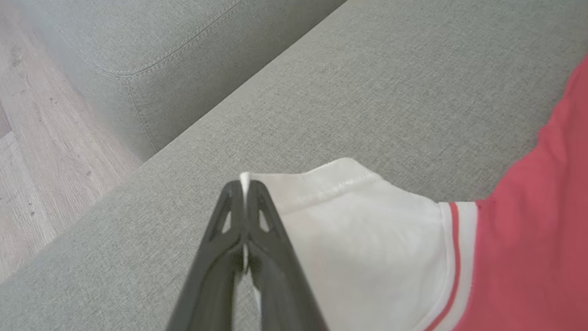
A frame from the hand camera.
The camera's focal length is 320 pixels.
<question>Which object has the greater depth, the point at [32, 163] or the point at [409, 262]? Answer in a sentence.</question>
<answer>Of the two, the point at [32, 163] and the point at [409, 262], the farther is the point at [32, 163].</answer>
<question>Does the point at [565, 289] appear deeper in the image than the point at [135, 240]?</question>
<answer>no</answer>
<question>Compare the depth of the point at [248, 154] and the point at [166, 274]; which is closer to the camera? Answer in a sentence.</question>
<answer>Weighing the point at [248, 154] against the point at [166, 274] for camera distance, the nearer is the point at [166, 274].</answer>
<question>Give me the depth of the point at [117, 300]. Answer in a sentence.</question>
<answer>Seen from the camera, the point at [117, 300] lies at a depth of 0.198 meters.</answer>
